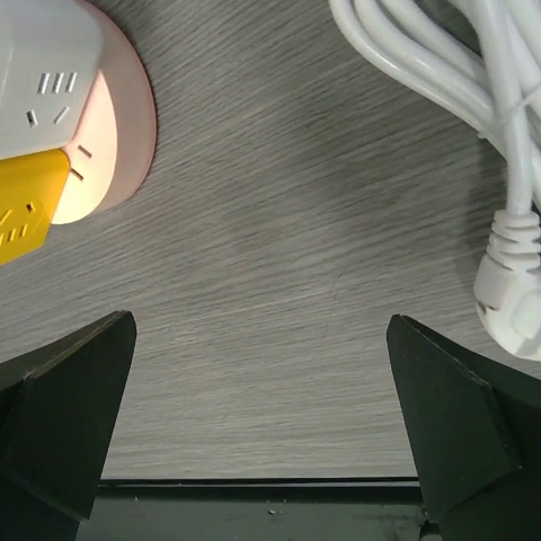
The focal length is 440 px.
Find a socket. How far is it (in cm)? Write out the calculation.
Position in the image: (111, 149)
Endpoints: (101, 210), (121, 31)
Size in the image = sqrt((121 - 101)**2 + (210 - 31)**2) = 180 px
Physical size ~ 7.8 cm
Distance from the camera = focal length * physical size / size in the image = 440 * 7.8 / 180 = 19.1 cm
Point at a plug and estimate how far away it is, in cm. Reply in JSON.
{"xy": [529, 301], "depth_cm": 14.3}
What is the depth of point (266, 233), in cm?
20.6
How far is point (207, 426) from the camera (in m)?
0.277
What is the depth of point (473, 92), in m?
0.133
